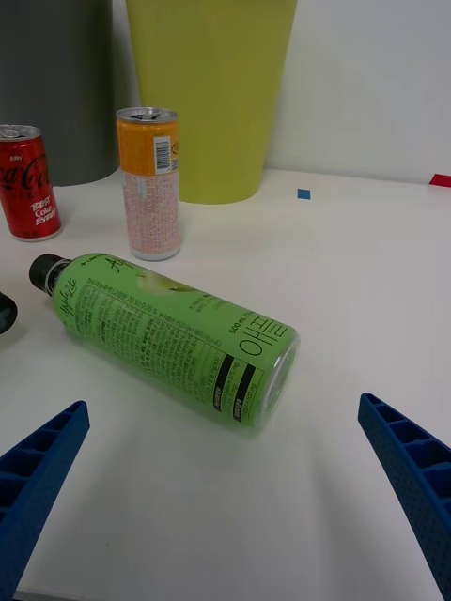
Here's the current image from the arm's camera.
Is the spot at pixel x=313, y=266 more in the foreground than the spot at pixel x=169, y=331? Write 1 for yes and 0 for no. 0
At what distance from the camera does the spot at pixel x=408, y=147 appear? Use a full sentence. Seen from the camera, the spot at pixel x=408, y=147 lies at a depth of 23.4 inches.
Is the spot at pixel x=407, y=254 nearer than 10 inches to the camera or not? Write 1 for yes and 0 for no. 0
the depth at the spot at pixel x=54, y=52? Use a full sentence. The range from the camera to the spot at pixel x=54, y=52 is 16.3 inches.
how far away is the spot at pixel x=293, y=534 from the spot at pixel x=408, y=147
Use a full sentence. The distance from the spot at pixel x=408, y=147 to the spot at pixel x=293, y=534 is 24.1 inches.
